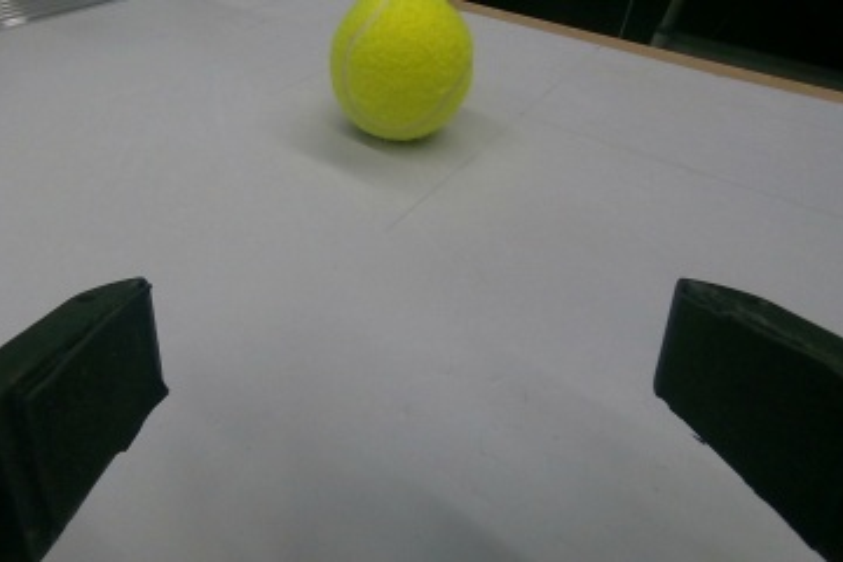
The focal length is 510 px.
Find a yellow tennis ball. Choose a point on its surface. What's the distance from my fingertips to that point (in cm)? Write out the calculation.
Where the fingertips would meet: pixel (404, 310), depth ≈ 11.2 cm
Yellow tennis ball: pixel (401, 45), depth ≈ 20.5 cm
Forward = object depth − fingertip depth = 20.5 − 11.2 = 9.3 cm
Right of the fingertips ≈ 0.6 cm
Down from the fingertips ≈ -10.1 cm
Total distance = √(forward² + right² + down²) = √(9.3² + 0.6² + (-10.1)²) = 13.7 cm
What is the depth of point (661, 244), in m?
0.20
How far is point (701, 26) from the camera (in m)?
1.27
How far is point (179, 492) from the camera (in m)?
0.12
